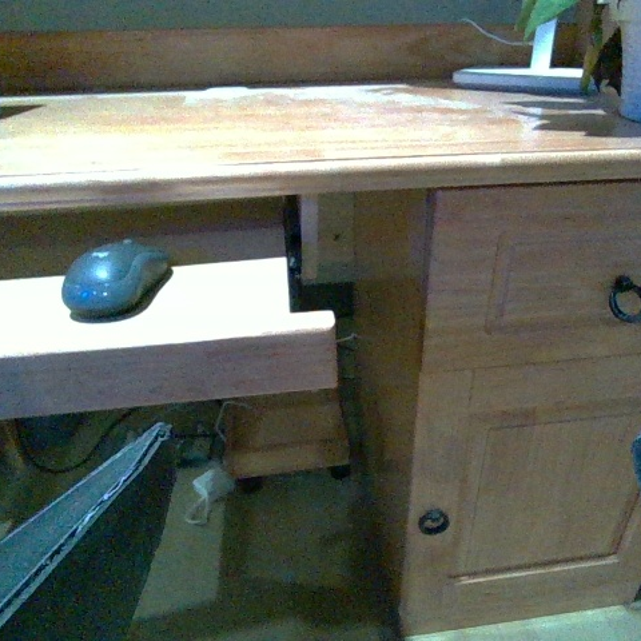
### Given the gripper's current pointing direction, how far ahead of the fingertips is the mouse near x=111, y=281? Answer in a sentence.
Depth-wise, along the approach, the mouse near x=111, y=281 lies in front of the fingers by 23.9 centimeters.

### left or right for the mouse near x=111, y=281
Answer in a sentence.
To reach the mouse near x=111, y=281, the hand has to go left.

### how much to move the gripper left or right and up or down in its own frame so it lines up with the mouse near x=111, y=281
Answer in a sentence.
The alignment correction needed for the mouse near x=111, y=281 in the gripper frame is 17.0 centimeters left and 7.8 centimeters down.

